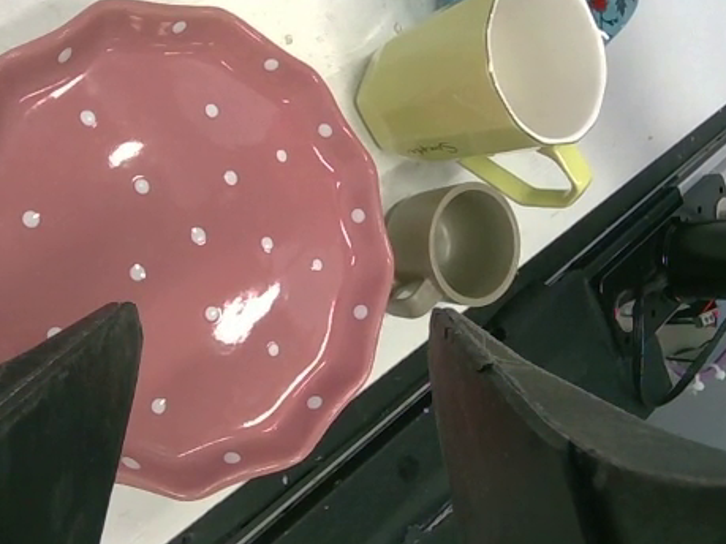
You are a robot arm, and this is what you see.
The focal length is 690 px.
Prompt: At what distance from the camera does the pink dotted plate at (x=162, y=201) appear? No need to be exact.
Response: about 27 centimeters

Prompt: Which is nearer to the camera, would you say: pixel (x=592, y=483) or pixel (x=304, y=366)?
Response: pixel (x=592, y=483)

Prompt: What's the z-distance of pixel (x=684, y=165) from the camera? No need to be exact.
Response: about 60 centimeters

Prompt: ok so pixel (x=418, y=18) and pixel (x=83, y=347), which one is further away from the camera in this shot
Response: pixel (x=418, y=18)

